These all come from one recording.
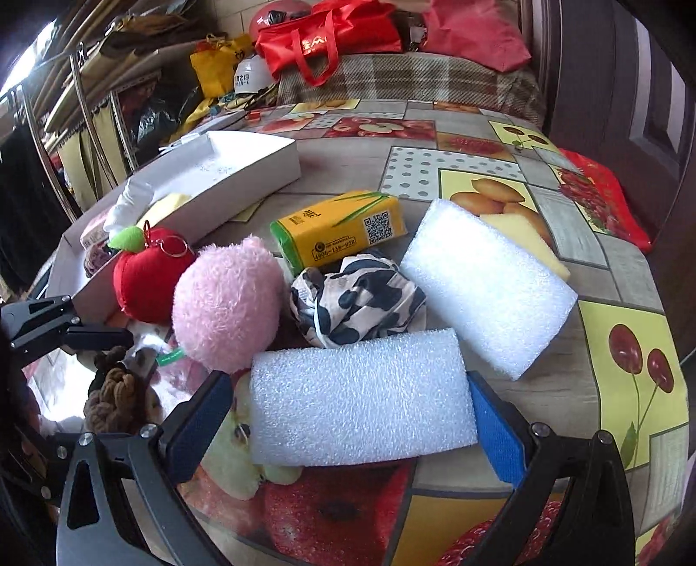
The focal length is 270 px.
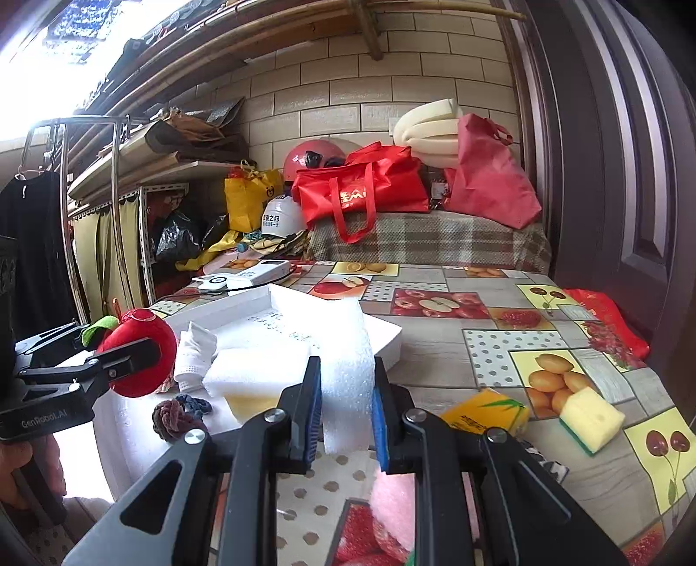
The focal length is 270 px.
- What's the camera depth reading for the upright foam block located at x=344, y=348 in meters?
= 0.104
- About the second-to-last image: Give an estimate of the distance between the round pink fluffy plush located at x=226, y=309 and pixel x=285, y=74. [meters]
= 0.817
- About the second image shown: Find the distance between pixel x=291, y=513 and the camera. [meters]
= 0.128
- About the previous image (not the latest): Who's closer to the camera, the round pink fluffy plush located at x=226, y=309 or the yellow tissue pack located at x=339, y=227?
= round pink fluffy plush
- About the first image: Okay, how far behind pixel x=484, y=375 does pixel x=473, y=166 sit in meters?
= 0.138
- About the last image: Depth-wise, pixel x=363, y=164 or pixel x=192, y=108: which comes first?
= pixel x=363, y=164
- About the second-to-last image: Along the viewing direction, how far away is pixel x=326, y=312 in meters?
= 0.109
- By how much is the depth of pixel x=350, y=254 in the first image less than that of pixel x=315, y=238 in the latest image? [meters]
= 0.691
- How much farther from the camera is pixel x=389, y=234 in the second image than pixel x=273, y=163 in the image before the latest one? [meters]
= 0.535
